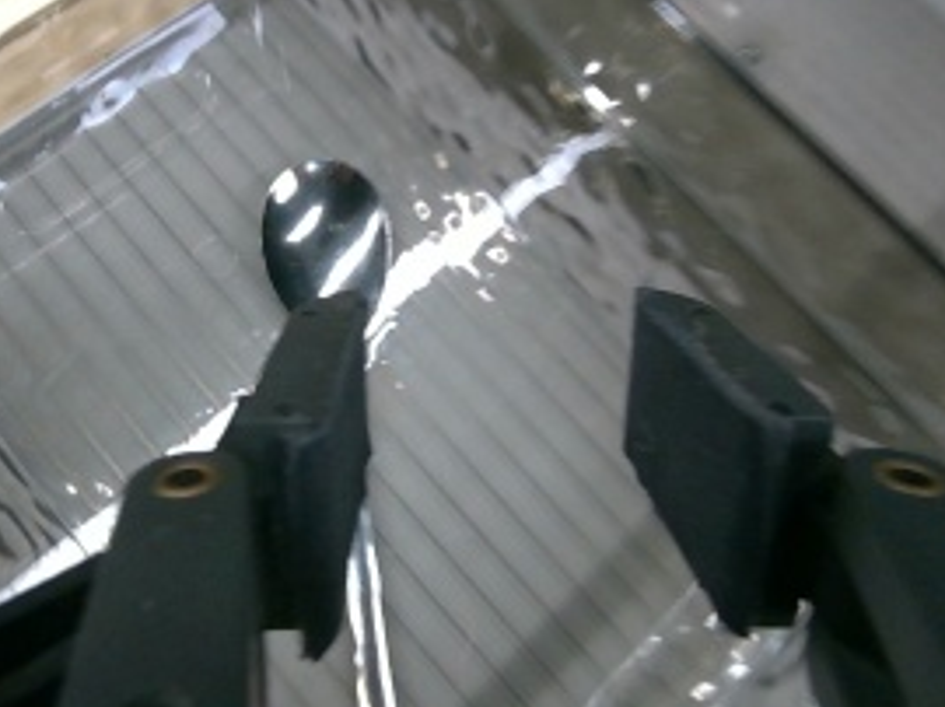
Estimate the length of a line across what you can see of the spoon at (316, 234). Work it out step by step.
True span ≈ 3.3 cm
Edge pixels: (264, 234), (383, 234)
Span in pixels = 383 - 264 = 119 px
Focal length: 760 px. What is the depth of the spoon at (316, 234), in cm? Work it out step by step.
Depth = focal length × true span / span in pixels = 760 × 3.3 / 119 = 21.1 cm
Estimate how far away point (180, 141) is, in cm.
23.2
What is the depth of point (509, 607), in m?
0.201
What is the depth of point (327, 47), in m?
0.245
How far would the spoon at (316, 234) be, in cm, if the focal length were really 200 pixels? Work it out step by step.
Depth = focal length × true span / span in pixels = 200 × 3.3 / 119 = 5.5 cm
